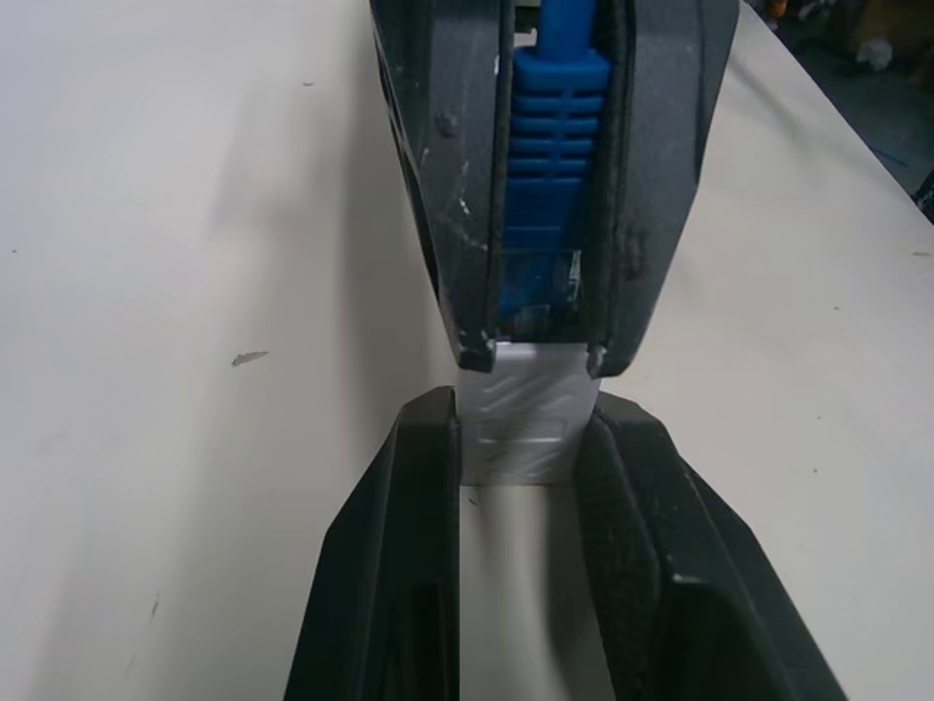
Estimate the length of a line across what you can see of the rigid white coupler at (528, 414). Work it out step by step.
True size ≈ 1.9 cm
Endpoints: (457, 414), (590, 414)
Size in pixels = 590 - 457 = 133 px
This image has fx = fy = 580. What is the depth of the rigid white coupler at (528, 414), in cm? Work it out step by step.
Distance from the camera = focal length · true size / size in pixels = 580 · 1.9 / 133 = 8.3 cm
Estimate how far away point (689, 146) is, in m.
0.060
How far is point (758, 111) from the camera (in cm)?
19.5
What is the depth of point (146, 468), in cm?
10.2
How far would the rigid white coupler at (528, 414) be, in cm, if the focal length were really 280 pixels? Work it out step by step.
Distance from the camera = focal length · true size / size in pixels = 280 · 1.9 / 133 = 4.0 cm
